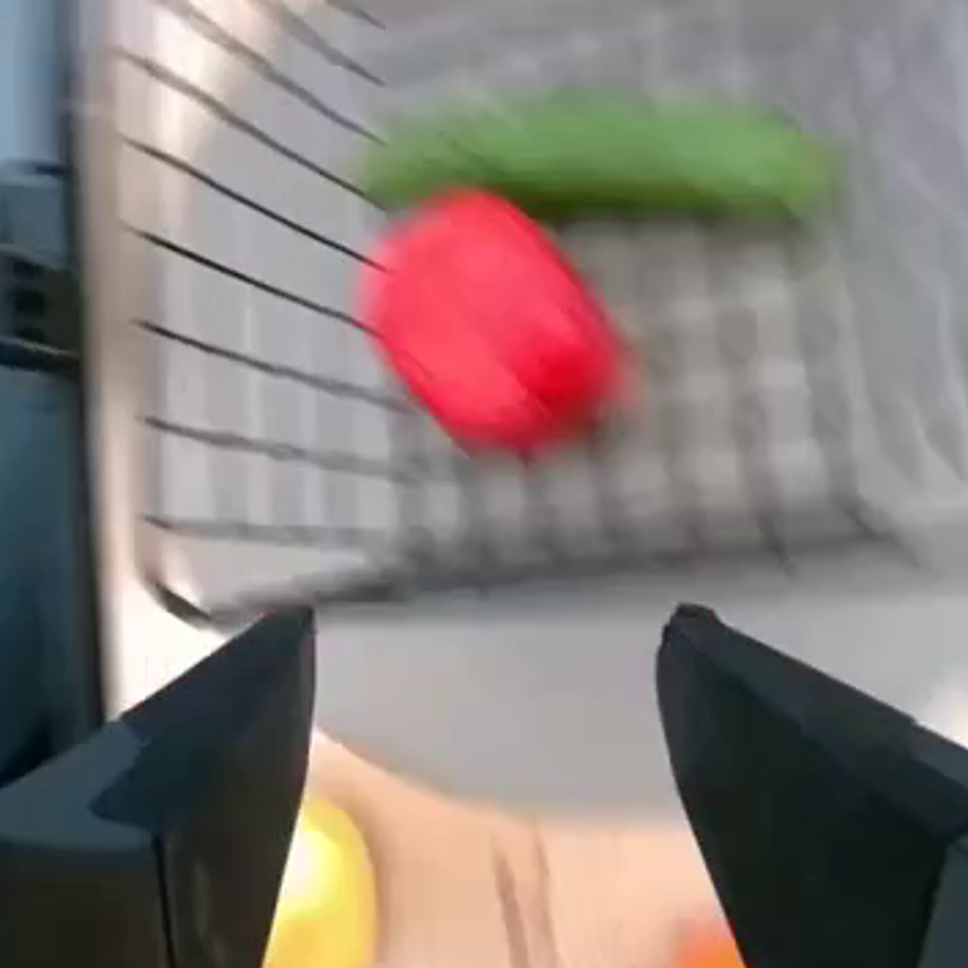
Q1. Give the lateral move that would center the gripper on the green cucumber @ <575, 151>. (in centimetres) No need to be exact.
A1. From here, 4 cm right.

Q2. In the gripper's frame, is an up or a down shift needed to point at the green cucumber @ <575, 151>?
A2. It's up in the gripper's frame.

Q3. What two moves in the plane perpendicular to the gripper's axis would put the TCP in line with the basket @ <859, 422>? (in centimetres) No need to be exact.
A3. The gripper should go 14 cm right and 3 cm down.

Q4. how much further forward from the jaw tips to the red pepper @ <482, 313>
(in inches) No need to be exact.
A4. I'd say 7 in.

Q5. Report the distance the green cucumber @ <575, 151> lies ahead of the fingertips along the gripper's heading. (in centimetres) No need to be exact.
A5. 21 cm or so.

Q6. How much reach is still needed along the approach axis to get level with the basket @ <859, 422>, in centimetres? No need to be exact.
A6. It's 19 cm.

